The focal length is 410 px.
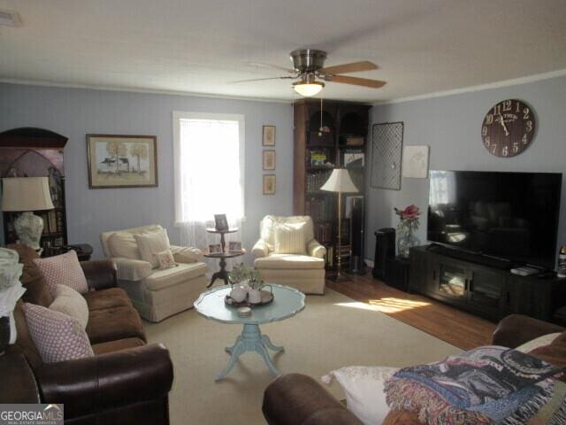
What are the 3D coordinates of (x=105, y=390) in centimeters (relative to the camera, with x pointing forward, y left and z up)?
(191, 82, -82)

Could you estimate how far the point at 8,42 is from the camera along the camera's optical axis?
2730 millimetres

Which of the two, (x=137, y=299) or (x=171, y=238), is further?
(x=171, y=238)

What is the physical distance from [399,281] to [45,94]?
14.7 feet

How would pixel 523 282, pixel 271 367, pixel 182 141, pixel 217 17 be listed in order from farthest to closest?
pixel 182 141
pixel 523 282
pixel 271 367
pixel 217 17

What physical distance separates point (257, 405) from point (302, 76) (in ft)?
7.46

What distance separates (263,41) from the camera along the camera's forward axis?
2662 millimetres

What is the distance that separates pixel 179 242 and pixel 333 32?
3.52 m

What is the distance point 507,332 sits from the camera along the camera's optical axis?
2361 millimetres

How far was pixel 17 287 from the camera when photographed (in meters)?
1.68

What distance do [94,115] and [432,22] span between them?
3723 mm

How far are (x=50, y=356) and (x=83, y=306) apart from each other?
858 mm

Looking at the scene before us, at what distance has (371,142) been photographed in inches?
237

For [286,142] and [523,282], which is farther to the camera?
[286,142]

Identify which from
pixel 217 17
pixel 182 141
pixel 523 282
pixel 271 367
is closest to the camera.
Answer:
pixel 217 17

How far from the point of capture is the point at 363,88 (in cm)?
451

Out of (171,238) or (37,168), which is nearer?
(37,168)

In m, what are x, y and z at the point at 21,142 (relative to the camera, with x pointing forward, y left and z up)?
(4.00, 2.53, 0.68)

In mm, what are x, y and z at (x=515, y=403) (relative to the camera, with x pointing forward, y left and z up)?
(1036, -584, -479)

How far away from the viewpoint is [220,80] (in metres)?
4.09

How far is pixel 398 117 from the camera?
18.2 feet

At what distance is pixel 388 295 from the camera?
4.86 metres

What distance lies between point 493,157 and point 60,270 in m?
4.22
